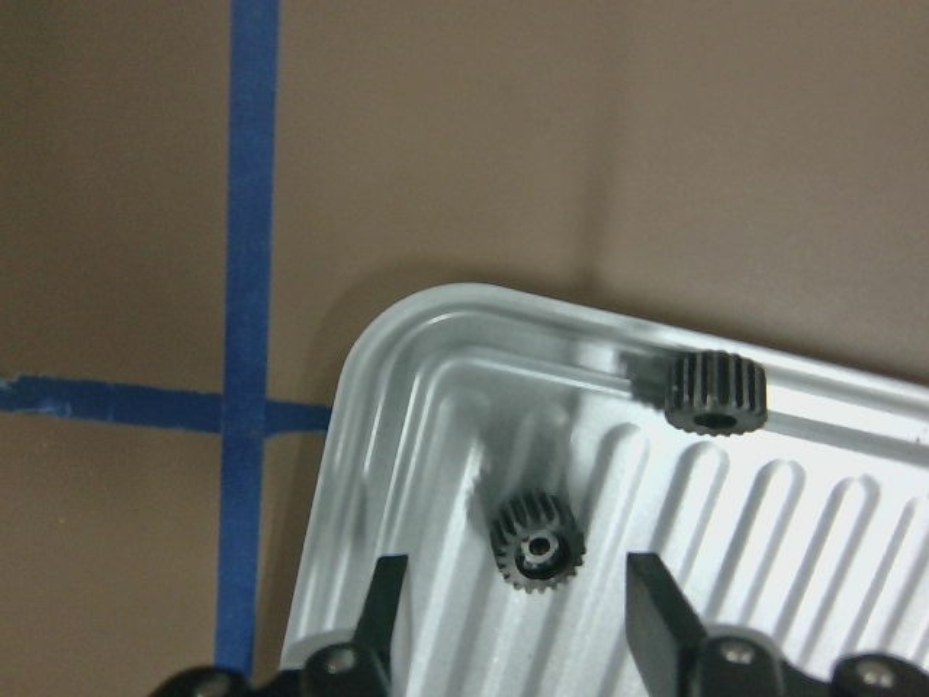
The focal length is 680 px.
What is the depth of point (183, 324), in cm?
15.5
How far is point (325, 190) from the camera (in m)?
0.150
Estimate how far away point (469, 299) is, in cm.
14.8
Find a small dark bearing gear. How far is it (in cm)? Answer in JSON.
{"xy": [537, 537], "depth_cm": 16.1}
